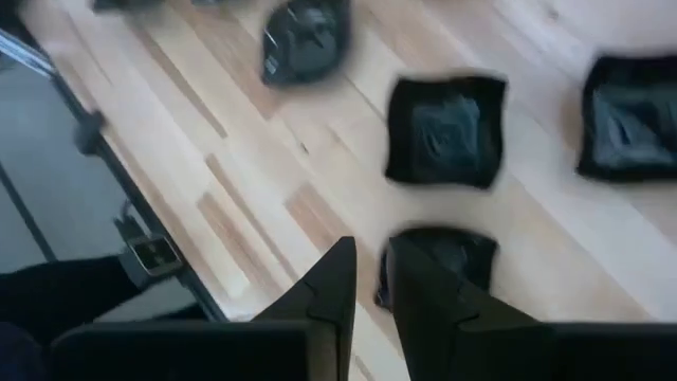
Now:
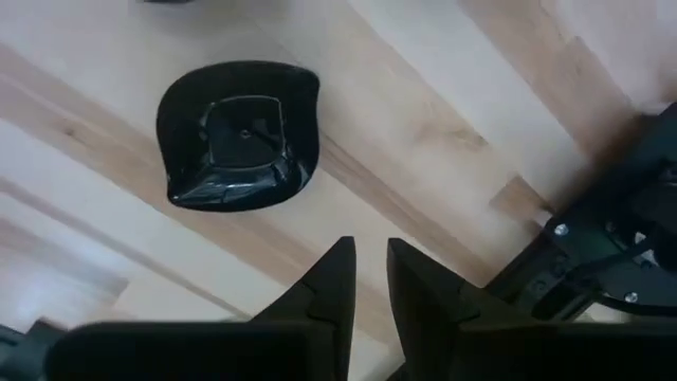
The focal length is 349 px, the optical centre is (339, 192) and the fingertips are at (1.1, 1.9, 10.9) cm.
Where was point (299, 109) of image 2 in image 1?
[478, 263]
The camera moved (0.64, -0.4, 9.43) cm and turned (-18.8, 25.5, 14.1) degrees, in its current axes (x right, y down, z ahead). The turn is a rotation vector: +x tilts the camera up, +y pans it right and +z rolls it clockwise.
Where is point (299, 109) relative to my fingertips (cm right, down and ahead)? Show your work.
Same point in image 1: (478, 263)
Lens distortion: small
Without the rotation = (478, 263) rotated by (18.8, -25.5, -14.1) degrees = (314, 131)
Parallax in y = 131 - 109 = 22 px
Pixels from centre = 131 - 192 = -61 px
Depth = (focal length * move down - pixels from centre * move ahead) / parallax = (349 * (-0.4) - (-61) * 9.43) / 22 = (-139.6 - (-575.23)) / 22 = 435.63 / 22 = 19.8 cm
Right of the camera = (x - centre x) * depth / focal length = (299 - 339) * 19.8 / 349 = -2.3 cm
Down from the camera = (y - centre y) * depth / focal length = (109 - 192) * 19.8 / 349 = -4.7 cm
From the fingertips = (right, down, depth) - fingertips = (-2.3, -4.7, 19.8) - (1.1, 1.9, 10.9) = (-3.4, -6.6, 8.9) cm
Between the fingers? no
